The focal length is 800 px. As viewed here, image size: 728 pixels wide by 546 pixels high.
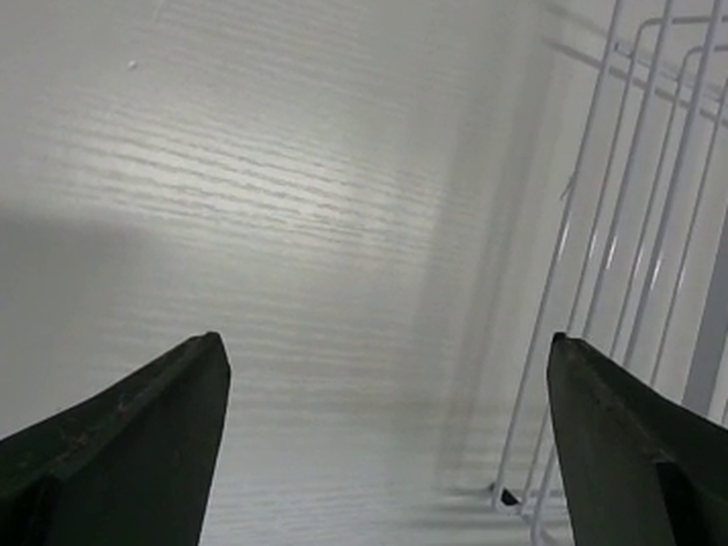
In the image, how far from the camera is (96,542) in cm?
9.4

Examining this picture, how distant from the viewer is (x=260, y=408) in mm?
282

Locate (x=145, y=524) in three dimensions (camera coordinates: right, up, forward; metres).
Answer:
(-0.029, -0.034, 0.110)

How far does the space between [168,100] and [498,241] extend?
14.1 cm

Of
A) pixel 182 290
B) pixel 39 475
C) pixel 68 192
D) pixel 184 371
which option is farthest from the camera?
pixel 182 290

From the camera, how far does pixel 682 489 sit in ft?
0.249

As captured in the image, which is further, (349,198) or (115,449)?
(349,198)

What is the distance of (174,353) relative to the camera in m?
0.135

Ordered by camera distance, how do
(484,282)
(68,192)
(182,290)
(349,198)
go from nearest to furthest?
(68,192) → (182,290) → (349,198) → (484,282)

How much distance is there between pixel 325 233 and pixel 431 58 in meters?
0.077

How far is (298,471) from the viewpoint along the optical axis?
293 mm

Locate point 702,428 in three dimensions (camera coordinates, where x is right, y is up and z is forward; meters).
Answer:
(0.040, -0.019, 0.093)

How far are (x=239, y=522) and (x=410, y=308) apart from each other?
9.8 centimetres

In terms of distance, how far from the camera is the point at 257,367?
10.98 inches

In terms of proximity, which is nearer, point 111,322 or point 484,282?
point 111,322

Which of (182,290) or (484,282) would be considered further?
(484,282)

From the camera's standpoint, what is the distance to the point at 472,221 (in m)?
0.314

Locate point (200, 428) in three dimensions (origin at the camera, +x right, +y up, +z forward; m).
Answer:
(-0.027, -0.026, 0.137)

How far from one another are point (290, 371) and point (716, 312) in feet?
0.470

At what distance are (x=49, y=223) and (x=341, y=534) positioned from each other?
156 millimetres

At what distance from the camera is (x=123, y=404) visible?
10.9 centimetres

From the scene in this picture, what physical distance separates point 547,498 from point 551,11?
0.212 meters

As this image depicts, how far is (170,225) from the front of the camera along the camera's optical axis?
257mm
